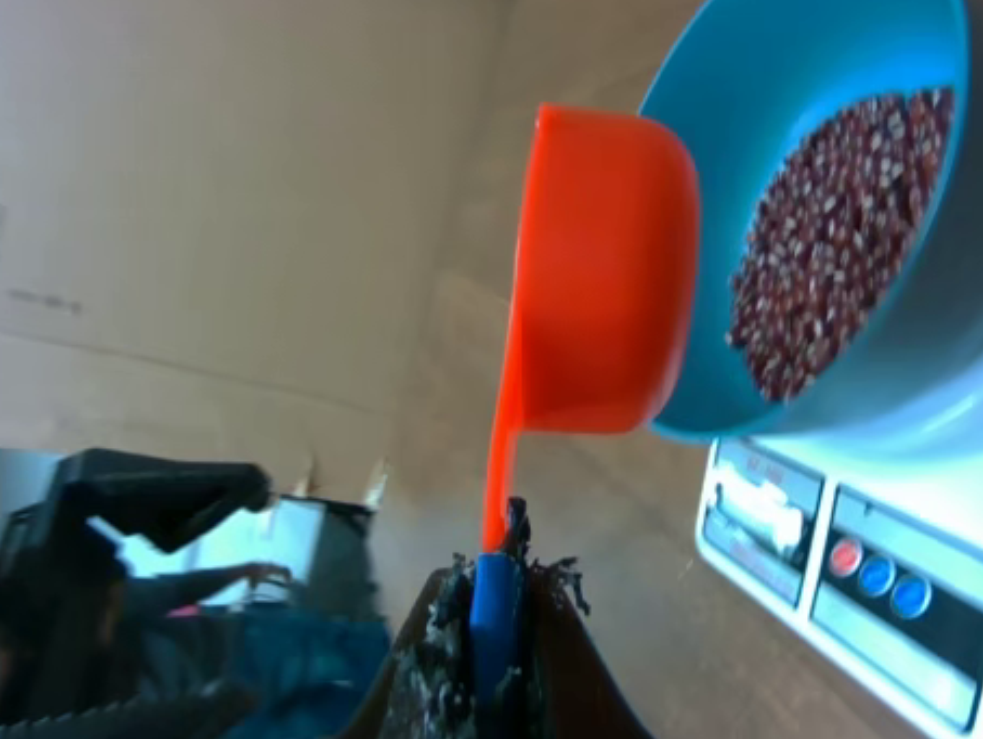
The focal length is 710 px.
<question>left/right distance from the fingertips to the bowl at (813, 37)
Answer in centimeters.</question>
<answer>10.8 cm right</answer>
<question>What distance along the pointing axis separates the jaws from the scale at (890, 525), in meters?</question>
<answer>0.123 m</answer>
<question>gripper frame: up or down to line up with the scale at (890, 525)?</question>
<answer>down</answer>
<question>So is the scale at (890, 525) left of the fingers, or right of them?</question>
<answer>right</answer>
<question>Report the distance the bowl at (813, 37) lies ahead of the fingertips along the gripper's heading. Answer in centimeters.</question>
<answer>21.1 cm</answer>
